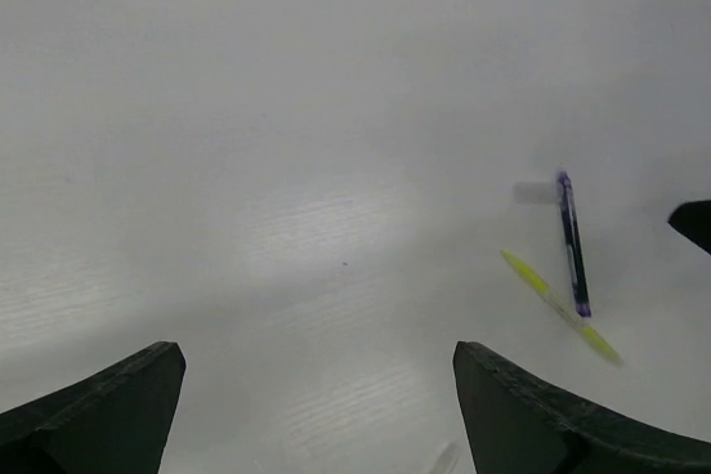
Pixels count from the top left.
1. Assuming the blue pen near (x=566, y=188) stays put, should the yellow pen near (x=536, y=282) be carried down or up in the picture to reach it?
Up.
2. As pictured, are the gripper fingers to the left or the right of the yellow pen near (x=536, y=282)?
Left.
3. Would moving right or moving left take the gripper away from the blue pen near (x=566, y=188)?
Left.
